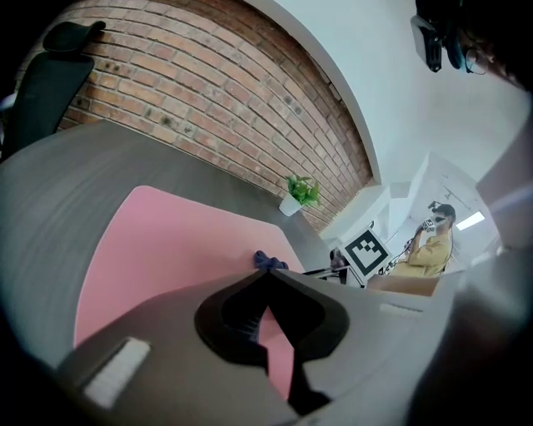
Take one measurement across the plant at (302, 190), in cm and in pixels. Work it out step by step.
Real size ≈ 14.8 cm
Edges: (289, 191), (319, 189)
Size in pixels = √((319 - 289)² + (191 - 189)²) = 30 px
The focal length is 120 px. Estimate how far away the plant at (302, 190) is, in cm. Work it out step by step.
Distance from the camera = focal length × real size / size in pixels = 120 × 14.8 / 30 = 59.2 cm
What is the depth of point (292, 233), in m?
0.51
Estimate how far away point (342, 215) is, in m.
1.22
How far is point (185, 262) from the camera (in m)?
0.17
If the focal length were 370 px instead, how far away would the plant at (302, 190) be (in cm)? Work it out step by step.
Distance from the camera = focal length × real size / size in pixels = 370 × 14.8 / 30 = 182.5 cm
